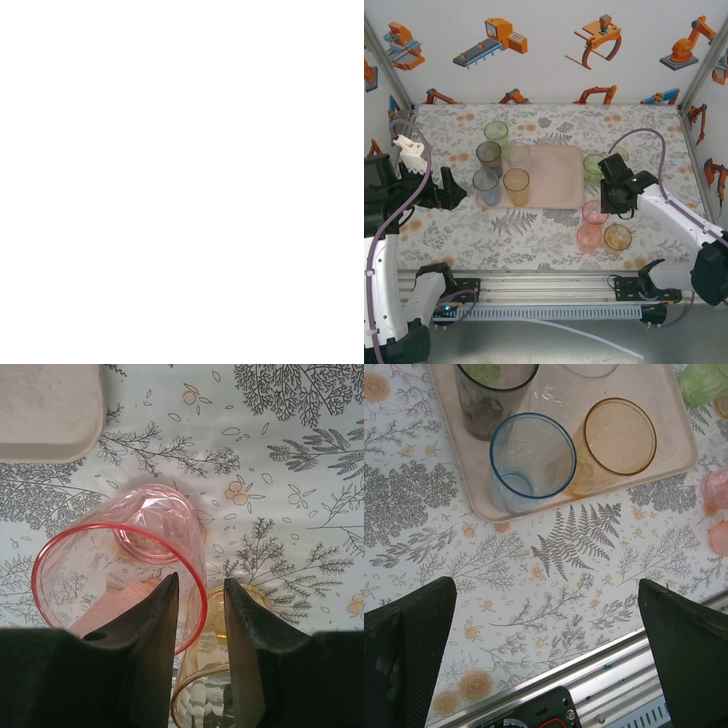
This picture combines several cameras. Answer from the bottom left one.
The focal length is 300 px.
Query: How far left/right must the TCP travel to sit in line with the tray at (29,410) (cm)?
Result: 10.7 centimeters to the left
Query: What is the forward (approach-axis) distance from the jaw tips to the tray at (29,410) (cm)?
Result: roughly 9.9 centimeters
